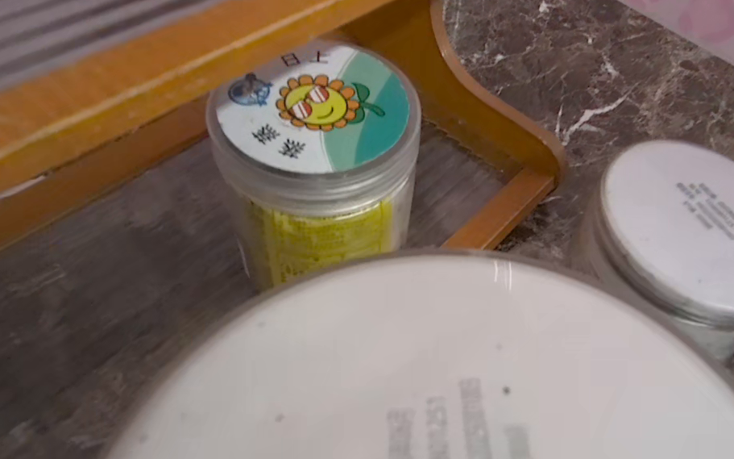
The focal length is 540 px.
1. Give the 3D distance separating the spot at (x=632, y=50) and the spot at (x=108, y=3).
Roughly 42.6 cm.
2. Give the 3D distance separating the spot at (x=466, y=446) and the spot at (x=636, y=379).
Roughly 2.8 cm.
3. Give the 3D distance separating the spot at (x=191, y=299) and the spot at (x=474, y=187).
Roughly 17.1 cm.
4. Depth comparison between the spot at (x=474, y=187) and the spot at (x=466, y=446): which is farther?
The spot at (x=474, y=187) lies farther out.
